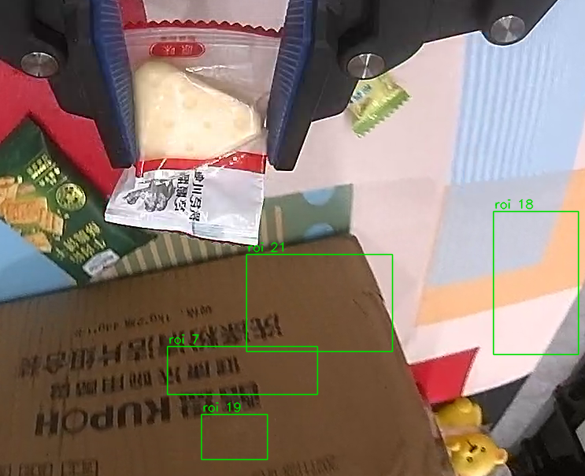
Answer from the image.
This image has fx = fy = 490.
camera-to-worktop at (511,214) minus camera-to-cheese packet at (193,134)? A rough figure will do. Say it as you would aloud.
Eighteen centimetres
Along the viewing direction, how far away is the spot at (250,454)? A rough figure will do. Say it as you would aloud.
Eighteen centimetres
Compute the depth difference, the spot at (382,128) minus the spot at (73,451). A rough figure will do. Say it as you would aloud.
Six centimetres
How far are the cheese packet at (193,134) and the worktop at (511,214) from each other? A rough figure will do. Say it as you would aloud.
Twenty-five centimetres
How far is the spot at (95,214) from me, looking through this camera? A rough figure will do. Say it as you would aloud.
Twenty-two centimetres
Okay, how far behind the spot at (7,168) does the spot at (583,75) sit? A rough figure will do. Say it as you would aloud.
Four centimetres
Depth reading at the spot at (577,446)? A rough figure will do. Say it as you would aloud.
One hundred thirty-nine centimetres
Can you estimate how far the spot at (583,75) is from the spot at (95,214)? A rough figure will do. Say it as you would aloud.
Twenty-eight centimetres
